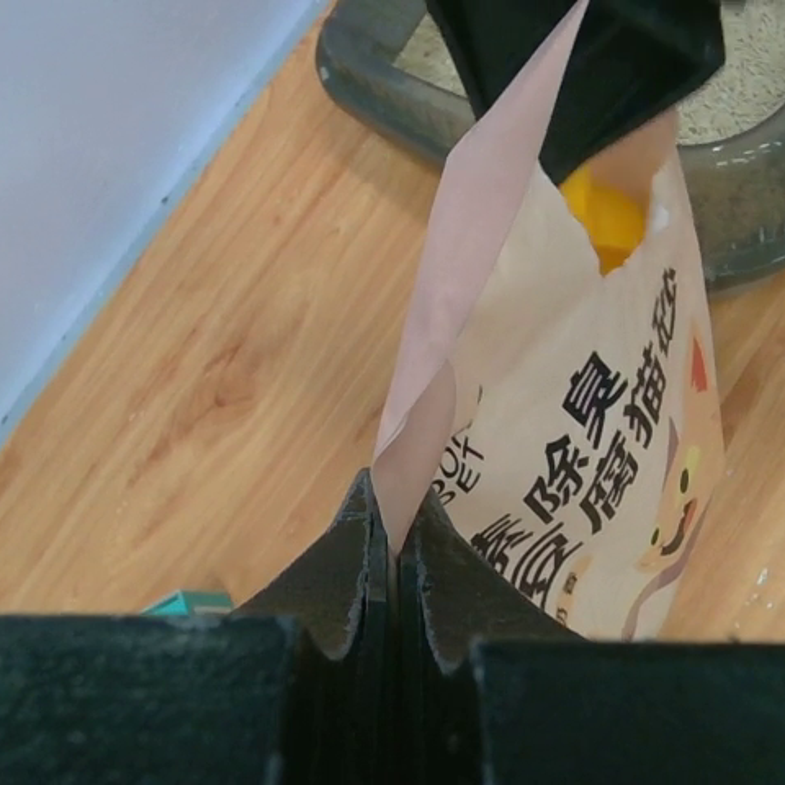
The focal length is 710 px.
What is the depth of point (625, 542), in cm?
21.2
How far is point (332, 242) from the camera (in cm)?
50.4
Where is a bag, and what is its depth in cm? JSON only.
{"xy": [548, 424], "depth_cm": 16.5}
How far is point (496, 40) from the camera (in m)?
0.164
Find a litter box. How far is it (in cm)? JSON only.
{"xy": [779, 179], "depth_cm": 29.9}
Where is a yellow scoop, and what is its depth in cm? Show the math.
Pixel: (610, 216)
Opposite edges: (585, 167), (628, 255)
Span in the image = sqrt((628 - 585)^2 + (255 - 167)^2) = 98 px
Real span: about 2.7 cm
Depth = focal length * real span / span in the image = 710 * 2.7 / 98 = 19.6 cm
